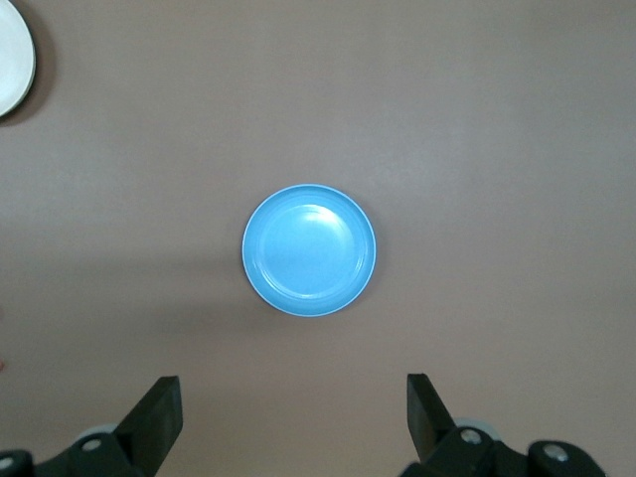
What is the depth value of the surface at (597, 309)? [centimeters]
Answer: 59.9cm
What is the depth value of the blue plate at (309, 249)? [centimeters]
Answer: 58.5cm
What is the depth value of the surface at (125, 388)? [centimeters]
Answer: 61.4cm
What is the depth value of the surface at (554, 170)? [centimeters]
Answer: 57.9cm
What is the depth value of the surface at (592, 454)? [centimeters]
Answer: 62.2cm
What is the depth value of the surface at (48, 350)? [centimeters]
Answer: 60.9cm
